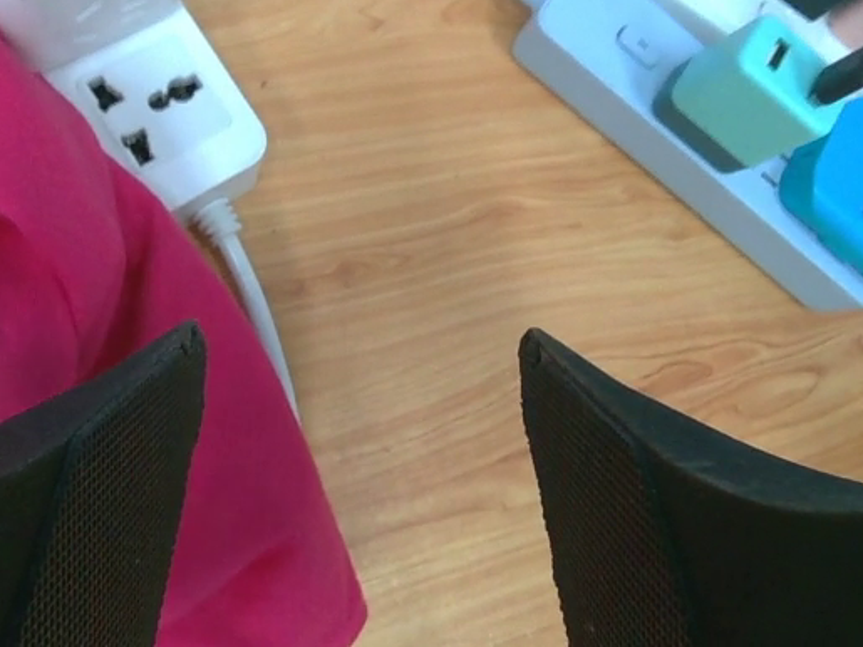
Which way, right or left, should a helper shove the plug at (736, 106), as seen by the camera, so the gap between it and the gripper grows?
Right
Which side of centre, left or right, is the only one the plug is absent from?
Left
